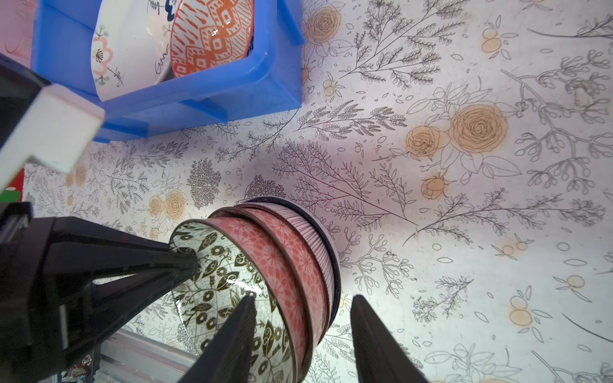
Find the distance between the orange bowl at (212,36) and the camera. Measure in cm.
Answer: 25.7 cm
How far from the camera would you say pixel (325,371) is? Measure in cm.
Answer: 21.3 cm
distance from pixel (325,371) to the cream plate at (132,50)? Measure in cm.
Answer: 45.8 cm
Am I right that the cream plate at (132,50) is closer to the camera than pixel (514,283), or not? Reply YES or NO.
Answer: NO
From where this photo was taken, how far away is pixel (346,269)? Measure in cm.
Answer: 21.2 cm
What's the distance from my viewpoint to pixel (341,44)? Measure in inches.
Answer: 9.0 in
